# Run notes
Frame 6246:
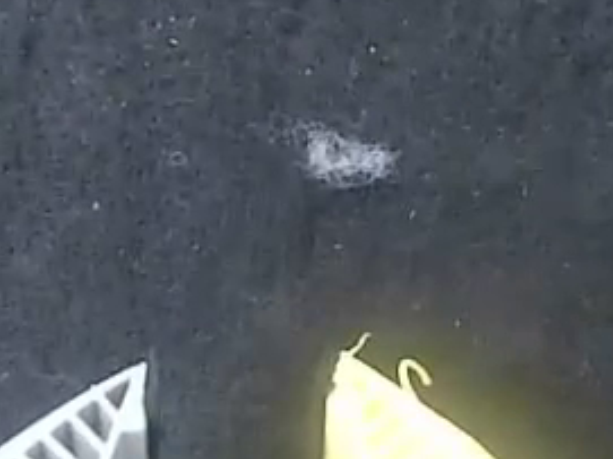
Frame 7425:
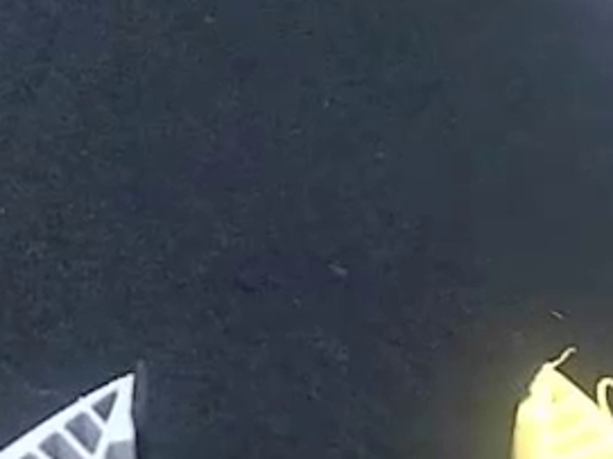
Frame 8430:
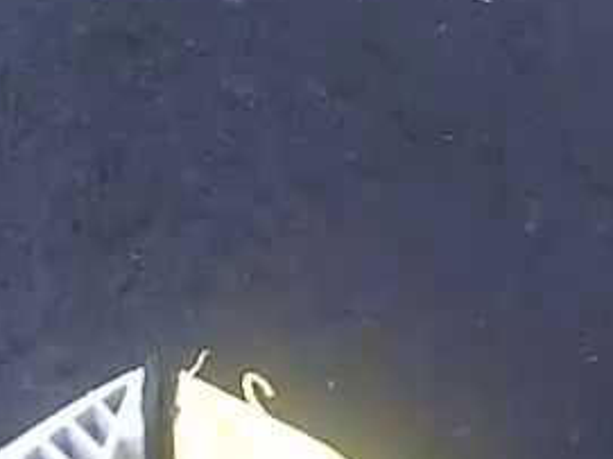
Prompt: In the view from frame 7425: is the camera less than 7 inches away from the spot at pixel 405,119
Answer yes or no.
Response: No

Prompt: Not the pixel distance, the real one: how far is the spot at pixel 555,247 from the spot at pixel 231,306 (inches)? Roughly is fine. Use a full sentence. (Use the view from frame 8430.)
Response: Between the spot at pixel 555,247 and the spot at pixel 231,306, the distance is 3 inches.

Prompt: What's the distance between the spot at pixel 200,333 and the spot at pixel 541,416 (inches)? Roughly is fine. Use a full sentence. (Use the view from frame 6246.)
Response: The segment joining the spot at pixel 200,333 and the spot at pixel 541,416 has a length of 2 inches.

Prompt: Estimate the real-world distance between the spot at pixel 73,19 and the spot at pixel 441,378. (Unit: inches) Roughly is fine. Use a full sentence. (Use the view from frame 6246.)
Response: The real-world distance between the spot at pixel 73,19 and the spot at pixel 441,378 is approximately 3 inches.

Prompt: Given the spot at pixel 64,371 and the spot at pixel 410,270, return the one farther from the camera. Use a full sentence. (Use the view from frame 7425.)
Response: Out of the spot at pixel 64,371 and the spot at pixel 410,270, the one further from the camera is the spot at pixel 410,270.

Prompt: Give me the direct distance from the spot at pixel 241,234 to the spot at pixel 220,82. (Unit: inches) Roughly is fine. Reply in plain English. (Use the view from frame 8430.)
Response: Straight-line distance, the spot at pixel 241,234 to the spot at pixel 220,82: 2 inches.

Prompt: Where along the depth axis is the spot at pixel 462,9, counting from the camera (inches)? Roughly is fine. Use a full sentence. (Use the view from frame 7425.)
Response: The z-distance from the camera to the spot at pixel 462,9 is 18 inches.

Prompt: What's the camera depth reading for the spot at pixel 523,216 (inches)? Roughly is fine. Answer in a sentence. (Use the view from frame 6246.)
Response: The camera's distance to the spot at pixel 523,216 comes out to 6 inches.

